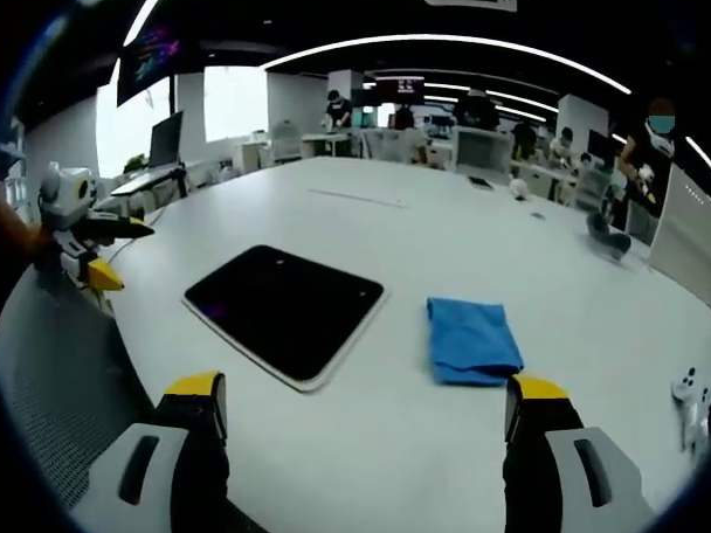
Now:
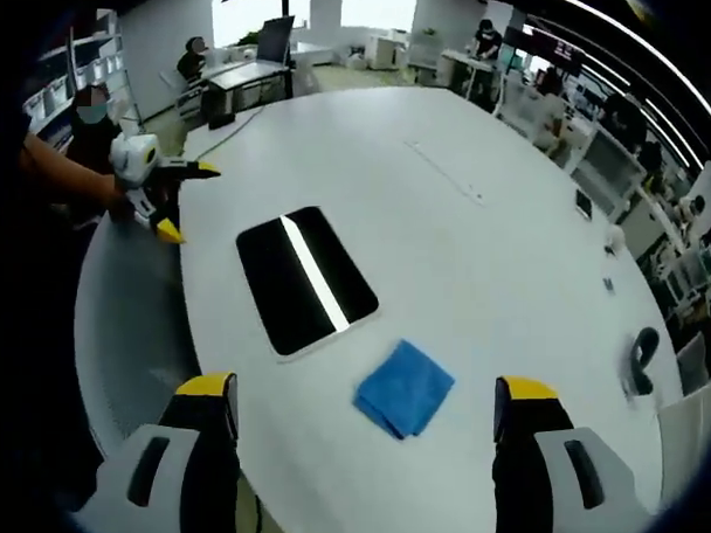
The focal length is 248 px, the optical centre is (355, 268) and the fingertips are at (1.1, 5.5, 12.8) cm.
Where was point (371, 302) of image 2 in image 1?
[375, 288]
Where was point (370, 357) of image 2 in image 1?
[412, 330]
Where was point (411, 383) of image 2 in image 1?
[470, 325]
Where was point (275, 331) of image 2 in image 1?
[285, 361]
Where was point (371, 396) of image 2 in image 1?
[445, 357]
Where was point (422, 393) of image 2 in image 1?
[488, 326]
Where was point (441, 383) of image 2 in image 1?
[494, 314]
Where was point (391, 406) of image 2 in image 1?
[474, 352]
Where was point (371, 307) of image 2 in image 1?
[378, 292]
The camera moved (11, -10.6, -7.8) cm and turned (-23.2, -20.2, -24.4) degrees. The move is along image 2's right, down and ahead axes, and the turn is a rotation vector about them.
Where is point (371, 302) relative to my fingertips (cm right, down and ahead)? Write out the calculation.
Same point in image 1: (375, 288)
Lens distortion: small
With the camera's turn undone = (375, 288) rotated by (23.2, 20.2, 24.4) degrees = (482, 212)
Parallax in x = 482 - 371 = 111 px
Pixels from centre = 482 - 355 = 127 px
Depth = (focal length * move right - pixels from centre * move ahead) / parallax = (248 * 11 - 127 * (-7.8)) / 111 = (2728 - (-990.6)) / 111 = 3718.6 / 111 = 33.5 cm
Right of the camera = (x - centre x) * depth / focal length = (371 - 355) * 33.5 / 248 = 2.2 cm
Down from the camera = (y - centre y) * depth / focal length = (302 - 268) * 33.5 / 248 = 4.6 cm
Offset = (right, down, depth) - fingertips = (2.2, 4.6, 33.5) - (1.1, 5.5, 12.8) = (1.1, -0.9, 20.7) cm
Between the fingers? no
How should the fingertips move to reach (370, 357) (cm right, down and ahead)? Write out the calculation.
Same point in image 1: (412, 330)
Lens distortion: small
With the camera's turn undone = (412, 330) rotated by (23.2, 20.2, 24.4) degrees = (497, 271)
Parallax in x = 497 - 370 = 127 px
Pixels from centre = 497 - 355 = 142 px
Depth = (focal length * move right - pixels from centre * move ahead) / parallax = (248 * 11 - 142 * (-7.8)) / 127 = (2728 - (-1107.6)) / 127 = 3835.6 / 127 = 30.2 cm
Right of the camera ~ 1.8 cm
Down from the camera ~ 11.3 cm
Offset = (right, down, depth) - fingertips = (1.8, 11.3, 30.2) - (1.1, 5.5, 12.8) = (0.7, 5.8, 17.4) cm
Between the fingers? no
